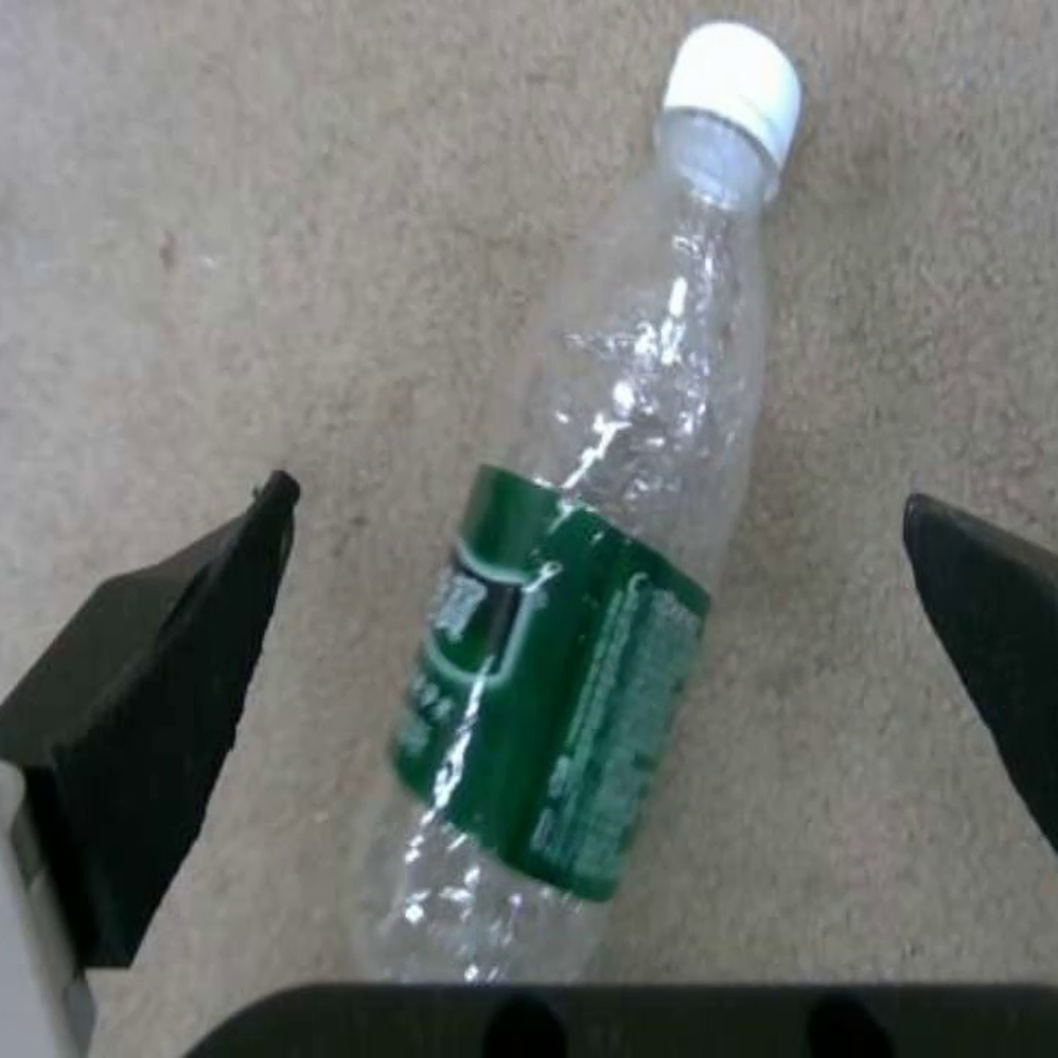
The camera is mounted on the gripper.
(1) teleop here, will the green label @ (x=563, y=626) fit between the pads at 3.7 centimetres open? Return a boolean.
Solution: False
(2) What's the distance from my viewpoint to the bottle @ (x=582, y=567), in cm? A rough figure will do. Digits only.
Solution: 13
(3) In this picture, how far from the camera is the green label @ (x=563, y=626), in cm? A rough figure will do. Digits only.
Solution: 12
